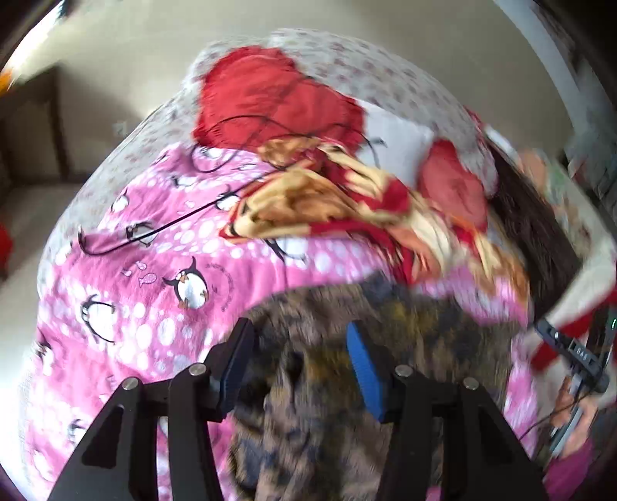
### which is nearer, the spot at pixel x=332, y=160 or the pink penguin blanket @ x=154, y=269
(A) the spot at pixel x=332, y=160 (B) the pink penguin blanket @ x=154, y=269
B

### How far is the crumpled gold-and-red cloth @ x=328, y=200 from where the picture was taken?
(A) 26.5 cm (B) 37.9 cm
A

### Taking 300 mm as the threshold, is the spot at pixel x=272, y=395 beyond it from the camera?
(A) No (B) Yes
A

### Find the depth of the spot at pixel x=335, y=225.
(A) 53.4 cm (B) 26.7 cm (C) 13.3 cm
B

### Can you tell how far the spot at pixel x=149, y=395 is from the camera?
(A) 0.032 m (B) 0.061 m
B

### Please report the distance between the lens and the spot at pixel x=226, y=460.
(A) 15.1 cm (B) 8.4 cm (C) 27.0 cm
A

